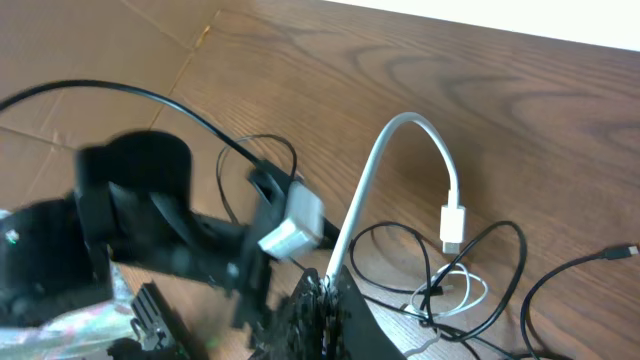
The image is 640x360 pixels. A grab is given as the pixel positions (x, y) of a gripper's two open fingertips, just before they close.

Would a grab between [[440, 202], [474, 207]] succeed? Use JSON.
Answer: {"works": true}

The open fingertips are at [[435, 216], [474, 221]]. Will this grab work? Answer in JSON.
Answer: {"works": true}

